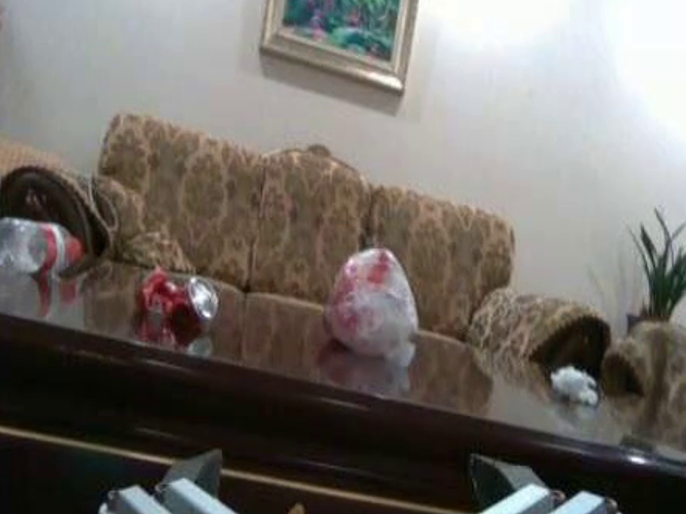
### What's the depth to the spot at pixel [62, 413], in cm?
~58.5 cm

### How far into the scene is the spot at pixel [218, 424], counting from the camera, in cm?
~62.0 cm

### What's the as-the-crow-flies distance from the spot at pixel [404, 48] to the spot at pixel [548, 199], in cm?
~109.0 cm

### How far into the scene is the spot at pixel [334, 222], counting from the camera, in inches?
~100.2 in

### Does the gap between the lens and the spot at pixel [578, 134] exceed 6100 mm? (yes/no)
no

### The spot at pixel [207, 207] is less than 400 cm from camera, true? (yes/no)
yes

